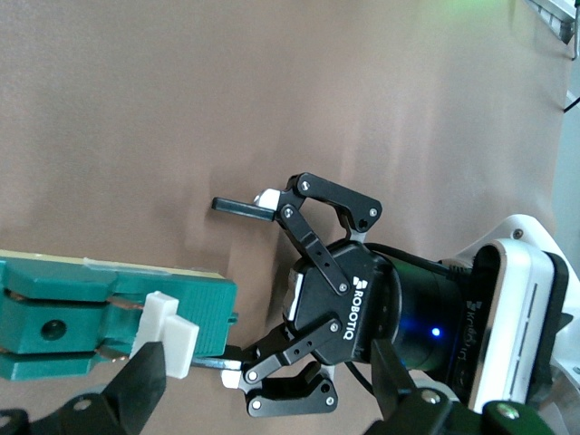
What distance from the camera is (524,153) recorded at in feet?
1.566

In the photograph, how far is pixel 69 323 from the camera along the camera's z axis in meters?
0.145

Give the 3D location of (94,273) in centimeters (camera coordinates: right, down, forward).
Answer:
(-9.3, 2.6, 16.4)

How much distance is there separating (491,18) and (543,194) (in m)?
0.271

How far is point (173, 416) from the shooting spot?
0.224m

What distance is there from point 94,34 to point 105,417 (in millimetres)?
180

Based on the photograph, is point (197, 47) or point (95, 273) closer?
point (95, 273)

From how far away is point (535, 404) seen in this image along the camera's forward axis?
176 millimetres

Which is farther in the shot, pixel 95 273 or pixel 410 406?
pixel 95 273

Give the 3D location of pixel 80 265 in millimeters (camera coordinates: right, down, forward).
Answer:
(-103, 23, 168)

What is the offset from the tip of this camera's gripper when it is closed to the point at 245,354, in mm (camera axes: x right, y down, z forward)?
(-18, 23, 50)

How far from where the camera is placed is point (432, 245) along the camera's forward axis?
14.65 inches

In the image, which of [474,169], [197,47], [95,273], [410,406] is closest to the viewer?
[410,406]

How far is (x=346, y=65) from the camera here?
0.281m

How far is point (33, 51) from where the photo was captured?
16.6 centimetres

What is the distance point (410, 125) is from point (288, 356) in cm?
24.5

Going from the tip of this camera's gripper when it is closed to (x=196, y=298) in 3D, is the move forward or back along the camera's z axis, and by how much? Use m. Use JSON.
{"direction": "forward", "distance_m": 0.029}

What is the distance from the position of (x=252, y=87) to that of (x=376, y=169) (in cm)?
13.5

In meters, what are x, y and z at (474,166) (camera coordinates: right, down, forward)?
(0.213, -0.062, 0.407)

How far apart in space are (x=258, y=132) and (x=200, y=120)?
0.137 ft

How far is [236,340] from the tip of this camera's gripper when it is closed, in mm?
91

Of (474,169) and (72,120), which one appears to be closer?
(72,120)

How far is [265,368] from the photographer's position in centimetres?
20.1

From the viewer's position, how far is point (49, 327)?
0.145m

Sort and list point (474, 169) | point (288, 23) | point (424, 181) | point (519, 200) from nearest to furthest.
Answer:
1. point (288, 23)
2. point (424, 181)
3. point (474, 169)
4. point (519, 200)

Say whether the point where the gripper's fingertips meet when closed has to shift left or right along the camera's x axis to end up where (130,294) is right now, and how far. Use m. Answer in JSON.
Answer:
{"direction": "left", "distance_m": 0.069}

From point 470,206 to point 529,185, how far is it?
155 mm
